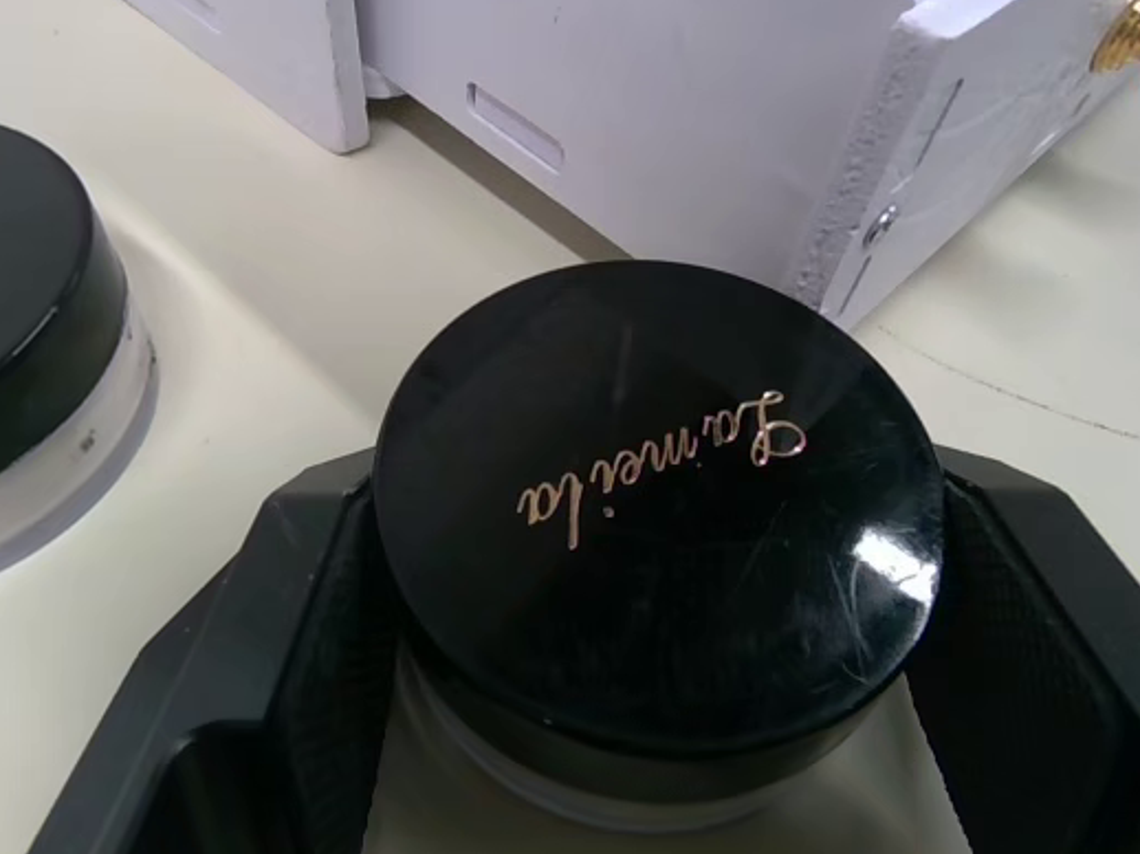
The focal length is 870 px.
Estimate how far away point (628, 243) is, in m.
0.121
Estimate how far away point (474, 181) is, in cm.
14.2
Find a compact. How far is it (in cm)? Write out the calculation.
Position in the image: (661, 491)
Opposite edges: (384, 545), (940, 545)
Span in pixels = 940 - 384 = 556 px
Real span ~ 4.7 cm
Depth = focal length * real span / span in pixels = 870 * 4.7 / 556 = 7.4 cm
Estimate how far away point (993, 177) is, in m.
0.127
